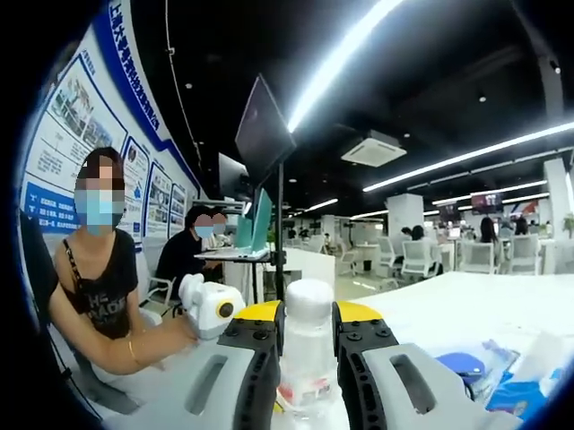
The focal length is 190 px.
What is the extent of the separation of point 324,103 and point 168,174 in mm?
2821

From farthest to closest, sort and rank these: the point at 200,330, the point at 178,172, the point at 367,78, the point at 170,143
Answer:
the point at 178,172
the point at 170,143
the point at 367,78
the point at 200,330

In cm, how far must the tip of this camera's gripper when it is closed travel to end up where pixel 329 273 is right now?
194.5

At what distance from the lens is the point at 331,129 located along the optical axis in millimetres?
2913

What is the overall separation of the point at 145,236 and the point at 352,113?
3447mm

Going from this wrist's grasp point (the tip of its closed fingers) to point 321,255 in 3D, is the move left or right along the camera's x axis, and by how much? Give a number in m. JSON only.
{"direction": "right", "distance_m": 0.167}

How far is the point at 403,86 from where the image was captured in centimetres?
175.6

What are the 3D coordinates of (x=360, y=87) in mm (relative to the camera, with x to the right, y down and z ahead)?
(705, -1674, 1942)

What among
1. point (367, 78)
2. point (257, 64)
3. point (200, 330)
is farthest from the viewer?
point (367, 78)

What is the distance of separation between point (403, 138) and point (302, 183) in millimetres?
2988

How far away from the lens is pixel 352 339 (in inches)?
2.62

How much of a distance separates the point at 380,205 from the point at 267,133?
4.84 metres

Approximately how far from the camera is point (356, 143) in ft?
9.97

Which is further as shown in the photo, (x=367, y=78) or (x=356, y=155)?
(x=356, y=155)

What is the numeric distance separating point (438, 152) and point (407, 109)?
59.10 inches

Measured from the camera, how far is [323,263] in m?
1.99

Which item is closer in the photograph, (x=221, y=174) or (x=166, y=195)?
(x=221, y=174)

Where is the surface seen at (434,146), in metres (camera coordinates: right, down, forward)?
(2.494, -1.379, 2.854)

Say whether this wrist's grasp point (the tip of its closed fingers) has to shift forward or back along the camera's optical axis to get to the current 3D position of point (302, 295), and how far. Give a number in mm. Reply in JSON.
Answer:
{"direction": "back", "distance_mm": 22}

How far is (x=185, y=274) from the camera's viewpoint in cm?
131.5

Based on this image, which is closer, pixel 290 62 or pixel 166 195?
pixel 290 62

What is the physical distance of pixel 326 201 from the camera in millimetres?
5069

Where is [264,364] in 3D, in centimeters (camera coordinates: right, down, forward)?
(-1.5, 5.3, 5.3)

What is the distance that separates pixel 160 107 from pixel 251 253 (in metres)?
2.84

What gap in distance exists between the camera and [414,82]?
1.64 m

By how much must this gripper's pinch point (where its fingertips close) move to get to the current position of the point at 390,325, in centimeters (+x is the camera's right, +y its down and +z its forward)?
(19.2, 20.1, 23.9)

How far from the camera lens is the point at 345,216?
16.235ft
